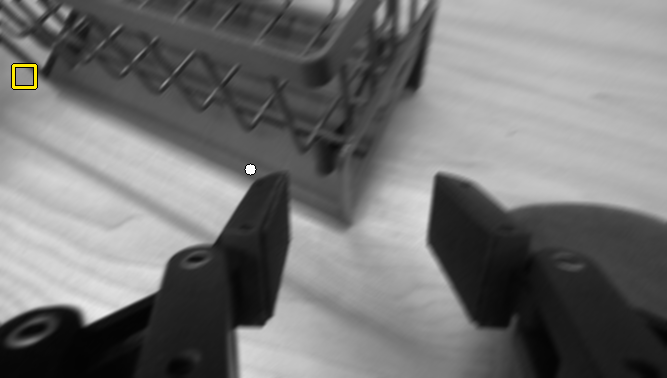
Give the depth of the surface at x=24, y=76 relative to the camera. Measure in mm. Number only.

248

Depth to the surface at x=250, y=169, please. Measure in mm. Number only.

174

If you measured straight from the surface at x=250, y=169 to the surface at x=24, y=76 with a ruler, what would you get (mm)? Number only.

211

